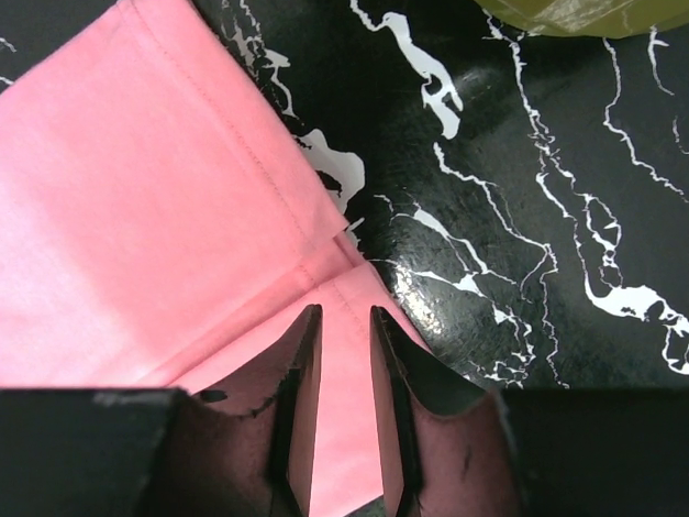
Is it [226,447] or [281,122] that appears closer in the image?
[226,447]

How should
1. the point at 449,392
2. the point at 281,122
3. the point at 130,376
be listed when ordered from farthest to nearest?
the point at 130,376 → the point at 281,122 → the point at 449,392

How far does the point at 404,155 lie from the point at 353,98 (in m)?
0.030

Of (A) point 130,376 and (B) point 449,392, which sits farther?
(A) point 130,376

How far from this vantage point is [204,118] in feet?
0.536

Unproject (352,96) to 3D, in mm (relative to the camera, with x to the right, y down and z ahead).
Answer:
(3, -63, 167)

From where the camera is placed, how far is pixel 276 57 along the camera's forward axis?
0.539ft

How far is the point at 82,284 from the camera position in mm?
177

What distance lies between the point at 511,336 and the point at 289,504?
13.0 centimetres

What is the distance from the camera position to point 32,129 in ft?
0.545

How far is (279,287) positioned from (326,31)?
10.0 cm

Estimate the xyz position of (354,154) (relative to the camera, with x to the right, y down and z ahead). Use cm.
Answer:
(0.4, -4.1, 17.1)

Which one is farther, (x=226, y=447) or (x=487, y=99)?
(x=487, y=99)

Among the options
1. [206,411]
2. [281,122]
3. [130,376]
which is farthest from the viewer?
[130,376]

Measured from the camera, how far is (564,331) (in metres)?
0.184

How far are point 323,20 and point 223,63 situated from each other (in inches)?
1.61

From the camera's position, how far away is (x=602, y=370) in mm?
187

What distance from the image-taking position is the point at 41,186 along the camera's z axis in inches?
6.69

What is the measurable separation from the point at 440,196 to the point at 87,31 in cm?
14.7

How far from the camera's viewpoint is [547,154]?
170mm

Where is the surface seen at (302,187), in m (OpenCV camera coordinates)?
(-0.016, -0.027, 0.165)

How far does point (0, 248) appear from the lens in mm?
174

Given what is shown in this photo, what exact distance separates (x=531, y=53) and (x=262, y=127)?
0.107m
